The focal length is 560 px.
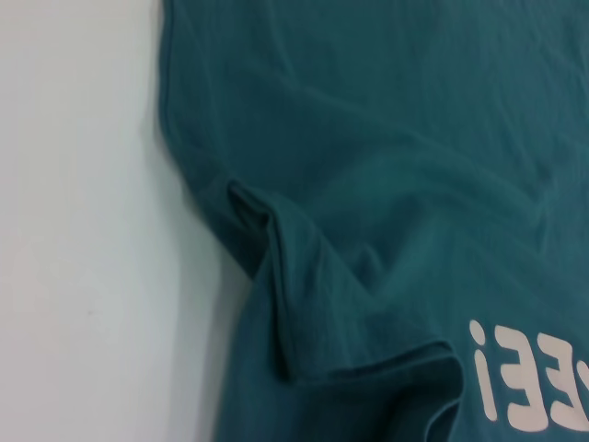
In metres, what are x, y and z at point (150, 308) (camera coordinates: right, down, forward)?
(-0.048, 0.029, 0.196)

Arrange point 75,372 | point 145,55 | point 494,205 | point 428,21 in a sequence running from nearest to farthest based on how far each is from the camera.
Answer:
point 75,372, point 145,55, point 494,205, point 428,21

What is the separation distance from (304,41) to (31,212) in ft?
0.59

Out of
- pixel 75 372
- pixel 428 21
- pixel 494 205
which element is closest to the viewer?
pixel 75 372

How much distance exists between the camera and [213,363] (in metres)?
0.20

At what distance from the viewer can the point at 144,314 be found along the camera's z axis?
0.19 metres

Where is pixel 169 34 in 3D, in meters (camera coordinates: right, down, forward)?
(-0.053, -0.085, 0.253)

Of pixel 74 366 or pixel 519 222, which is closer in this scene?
pixel 74 366

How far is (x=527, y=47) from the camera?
495mm

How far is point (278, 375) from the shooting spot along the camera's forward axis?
0.655 feet

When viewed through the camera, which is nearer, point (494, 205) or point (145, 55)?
point (145, 55)

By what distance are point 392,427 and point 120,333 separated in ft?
0.38

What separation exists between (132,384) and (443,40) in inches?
13.12

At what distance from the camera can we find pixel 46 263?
181 mm

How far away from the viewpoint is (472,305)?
300mm

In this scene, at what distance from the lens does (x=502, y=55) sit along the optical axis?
18.02 inches

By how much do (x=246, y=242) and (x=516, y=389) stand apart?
0.568 feet

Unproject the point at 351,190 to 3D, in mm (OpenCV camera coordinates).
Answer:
(30, -17, 266)

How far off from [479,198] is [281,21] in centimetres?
15.5

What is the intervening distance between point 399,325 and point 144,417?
11.9 centimetres

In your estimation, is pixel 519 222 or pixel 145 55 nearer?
pixel 145 55

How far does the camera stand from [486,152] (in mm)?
377

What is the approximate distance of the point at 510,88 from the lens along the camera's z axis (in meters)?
0.44
